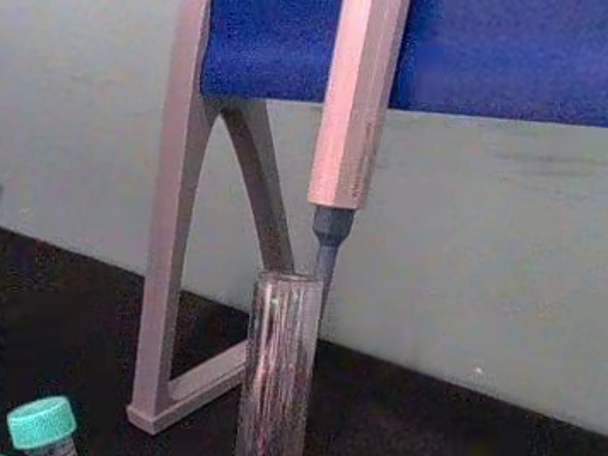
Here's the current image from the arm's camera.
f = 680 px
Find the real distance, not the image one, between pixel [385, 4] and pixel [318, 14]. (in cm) 5.5
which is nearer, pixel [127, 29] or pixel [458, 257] pixel [458, 257]
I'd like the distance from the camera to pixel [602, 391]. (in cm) 42.3
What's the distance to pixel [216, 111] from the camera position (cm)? 39.7
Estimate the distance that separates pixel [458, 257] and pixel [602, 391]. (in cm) 11.8
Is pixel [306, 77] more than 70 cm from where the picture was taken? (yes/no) no
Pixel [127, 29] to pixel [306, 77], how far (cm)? 30.8
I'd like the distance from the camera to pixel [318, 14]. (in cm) 33.7
